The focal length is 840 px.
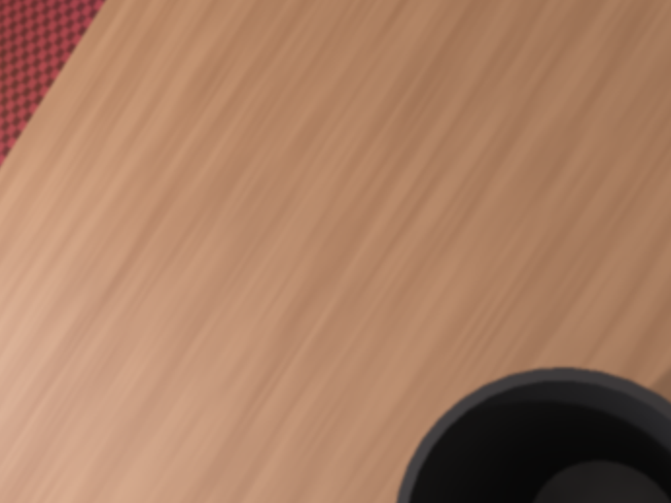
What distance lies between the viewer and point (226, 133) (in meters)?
0.367

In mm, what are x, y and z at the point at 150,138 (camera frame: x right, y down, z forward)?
(-83, -50, 383)

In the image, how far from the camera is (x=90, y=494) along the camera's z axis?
340 mm

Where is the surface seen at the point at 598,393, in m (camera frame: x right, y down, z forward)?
(0.060, 0.032, 0.189)

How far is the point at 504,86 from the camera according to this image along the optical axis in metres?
0.323

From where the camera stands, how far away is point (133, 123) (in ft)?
1.277

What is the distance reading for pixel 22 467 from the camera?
14.07 inches

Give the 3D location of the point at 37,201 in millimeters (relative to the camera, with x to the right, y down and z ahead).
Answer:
(-140, -23, 398)

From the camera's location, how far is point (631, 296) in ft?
0.924

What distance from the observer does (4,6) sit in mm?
1554

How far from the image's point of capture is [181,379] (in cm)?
33.9

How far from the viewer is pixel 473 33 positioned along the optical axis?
335 mm
